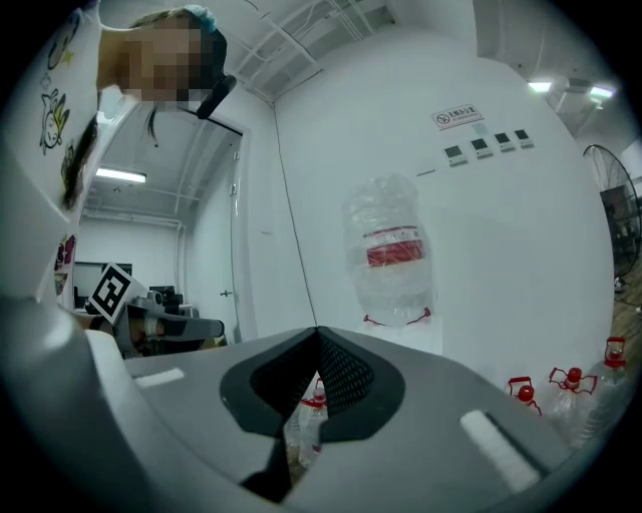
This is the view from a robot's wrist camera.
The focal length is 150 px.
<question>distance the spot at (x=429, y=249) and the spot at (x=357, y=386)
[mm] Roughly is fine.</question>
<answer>628 millimeters</answer>
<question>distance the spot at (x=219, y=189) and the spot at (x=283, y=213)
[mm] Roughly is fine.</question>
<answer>1943 millimeters</answer>
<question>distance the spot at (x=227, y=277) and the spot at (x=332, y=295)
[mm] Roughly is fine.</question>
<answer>1431 millimeters</answer>
